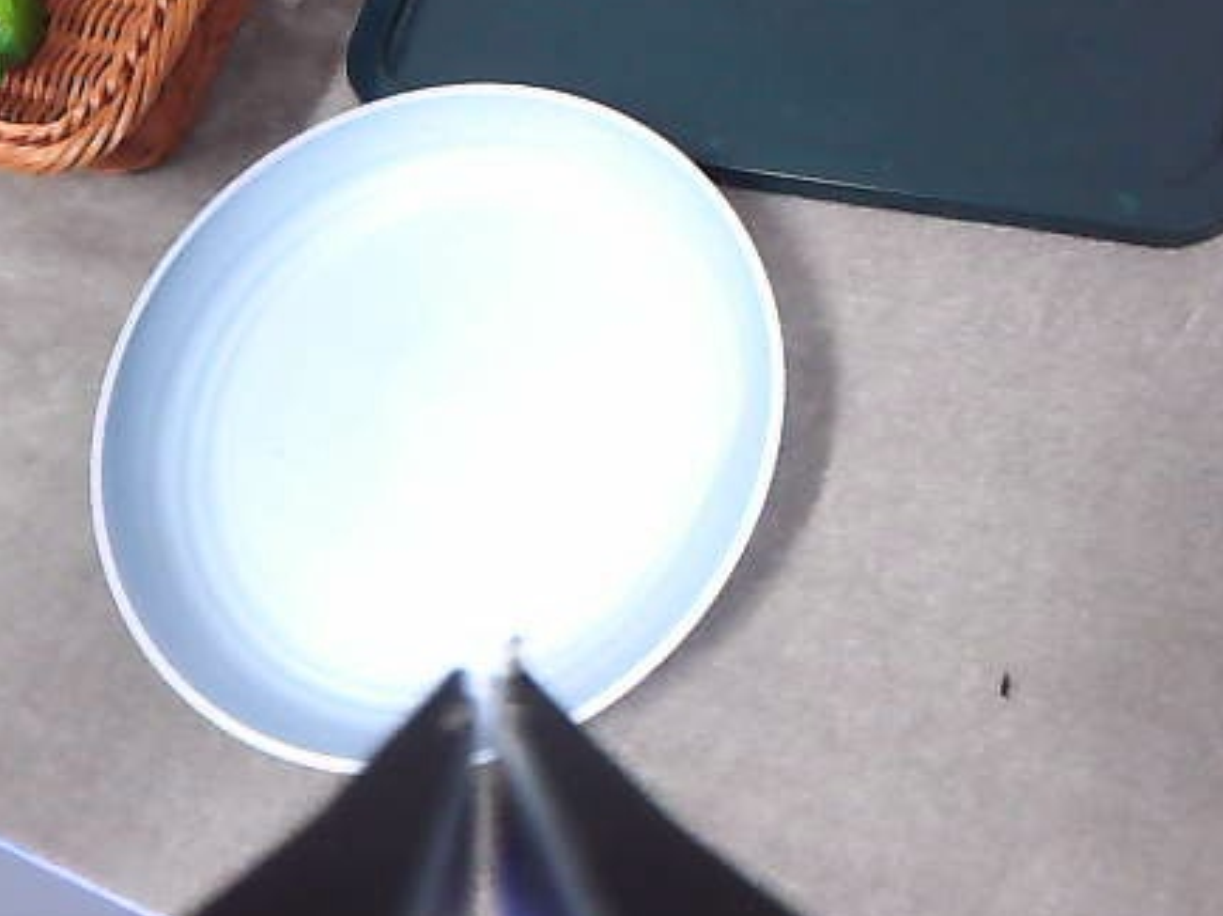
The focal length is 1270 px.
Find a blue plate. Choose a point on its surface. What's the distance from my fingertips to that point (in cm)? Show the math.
Where the fingertips would meet: pixel (497, 760), depth ≈ 12.3 cm
Blue plate: pixel (266, 379), depth ≈ 38.9 cm
Forward = object depth − fingertip depth = 38.9 − 12.3 = 26.6 cm
Right of the fingertips ≈ -6.9 cm
Down from the fingertips ≈ -5.3 cm
Straight-line distance = √(forward² + right² + down²) = √(26.6² + (-6.9)² + (-5.3)²) = 28.0 cm
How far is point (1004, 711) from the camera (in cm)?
29.8
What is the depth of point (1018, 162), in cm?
33.4
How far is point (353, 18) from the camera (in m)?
0.420
